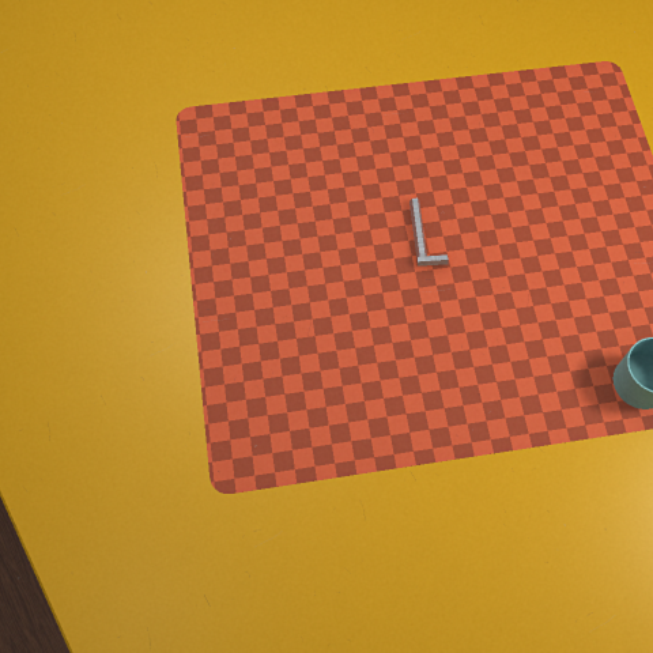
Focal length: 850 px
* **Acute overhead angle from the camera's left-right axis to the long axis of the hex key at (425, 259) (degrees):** 86 degrees
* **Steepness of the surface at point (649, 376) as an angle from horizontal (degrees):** 0 degrees
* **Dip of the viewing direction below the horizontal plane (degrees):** 66 degrees
